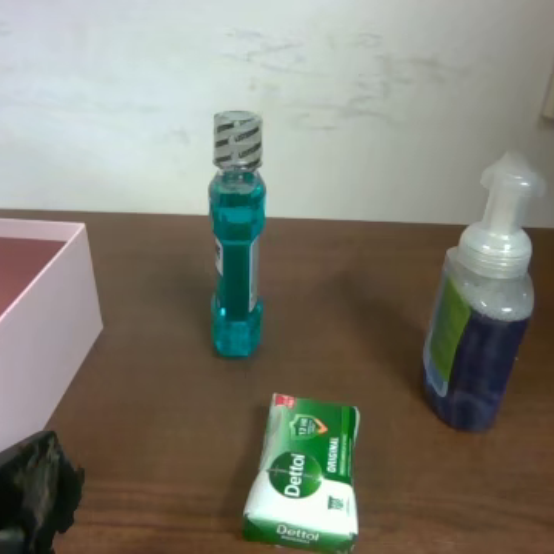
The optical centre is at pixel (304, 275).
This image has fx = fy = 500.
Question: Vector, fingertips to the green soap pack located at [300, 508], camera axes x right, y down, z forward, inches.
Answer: (-0.1, 3.1, 5.8)

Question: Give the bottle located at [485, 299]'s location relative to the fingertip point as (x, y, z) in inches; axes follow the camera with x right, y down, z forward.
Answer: (4.2, -0.8, 7.9)

